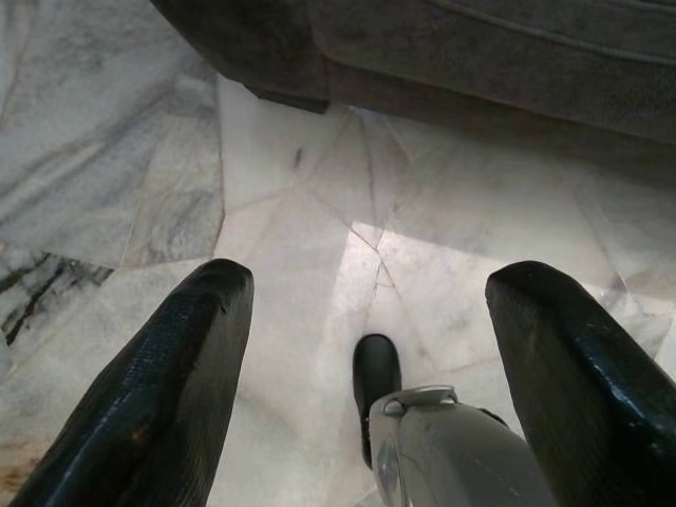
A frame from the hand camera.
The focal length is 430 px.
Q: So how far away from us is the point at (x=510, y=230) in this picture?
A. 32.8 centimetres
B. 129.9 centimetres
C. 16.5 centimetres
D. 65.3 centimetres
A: D
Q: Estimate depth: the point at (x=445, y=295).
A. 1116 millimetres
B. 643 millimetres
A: B
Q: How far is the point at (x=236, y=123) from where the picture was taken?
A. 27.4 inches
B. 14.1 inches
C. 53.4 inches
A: A
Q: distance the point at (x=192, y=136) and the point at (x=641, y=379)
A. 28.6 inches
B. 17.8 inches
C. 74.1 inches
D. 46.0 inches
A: A
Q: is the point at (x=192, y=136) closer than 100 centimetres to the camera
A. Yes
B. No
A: A
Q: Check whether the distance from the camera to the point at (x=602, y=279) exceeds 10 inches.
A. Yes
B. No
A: A
